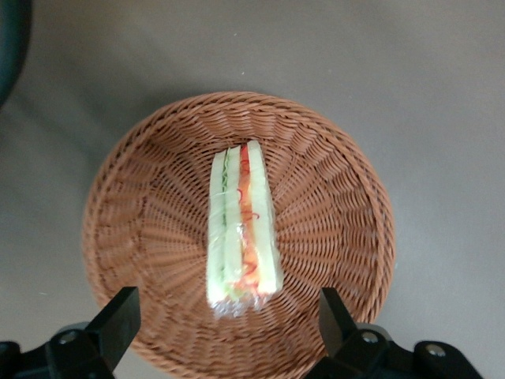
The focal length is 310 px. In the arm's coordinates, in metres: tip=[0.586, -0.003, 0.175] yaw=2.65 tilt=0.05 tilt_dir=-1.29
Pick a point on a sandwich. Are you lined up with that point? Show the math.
Sandwich: pixel (241, 230)
Going straight down, the gripper lands at: (239, 256)
Error right in the image ≈ 0.000 m
Error up in the image ≈ 0.015 m
Image right, in the arm's axes = (cos(yaw), sin(yaw)) = (cos(2.65), sin(2.65)) = (-0.882, 0.472)
Image up, in the arm's axes = (-sin(yaw), cos(yaw)) = (-0.472, -0.882)
Move = error right × image right + error up × image up = 0.000 × (-0.882, 0.472) + 0.015 × (-0.472, -0.882) = (-0.007, -0.013) m
New position = tip + move = (0.586, -0.003) + (-0.007, -0.013) = (0.579, -0.016) m
Length of the move = √((-0.007)² + (-0.013)²) = 0.015 m
Lined up (within 0.02 m)? 0.015 < 0.02, so yes
